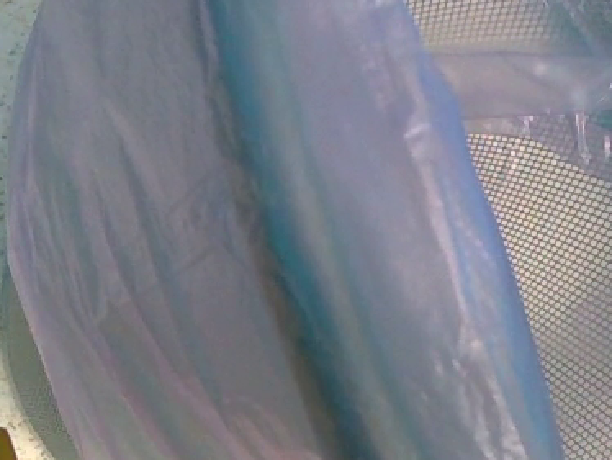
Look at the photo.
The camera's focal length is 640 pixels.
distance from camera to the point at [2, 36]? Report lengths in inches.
Close to 13.0 inches.
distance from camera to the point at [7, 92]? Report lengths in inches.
Close to 12.7 inches.
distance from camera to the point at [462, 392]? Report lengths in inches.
Close to 2.8 inches.
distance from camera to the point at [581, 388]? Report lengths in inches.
Close to 10.3 inches.
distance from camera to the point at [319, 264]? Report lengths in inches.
Close to 2.8 inches.
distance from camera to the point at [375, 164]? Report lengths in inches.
Close to 2.8 inches.
